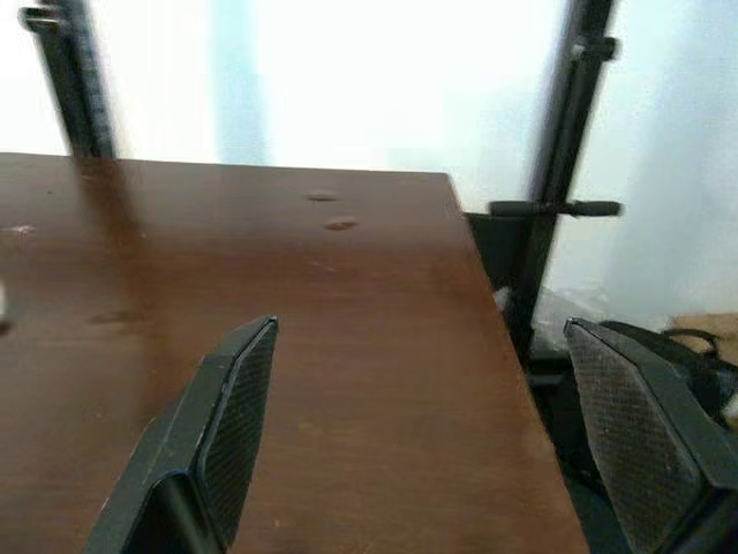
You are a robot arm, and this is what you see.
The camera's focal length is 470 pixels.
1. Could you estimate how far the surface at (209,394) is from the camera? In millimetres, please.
Somewhere near 78 millimetres.
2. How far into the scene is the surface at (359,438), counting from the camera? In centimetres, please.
About 24.7 centimetres from the camera.
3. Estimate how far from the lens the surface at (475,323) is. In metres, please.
Approximately 0.345 metres.
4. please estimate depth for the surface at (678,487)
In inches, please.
The depth is 2.7 inches.
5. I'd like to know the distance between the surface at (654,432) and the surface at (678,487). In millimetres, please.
It comes to 9 millimetres.
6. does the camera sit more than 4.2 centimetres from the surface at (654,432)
yep
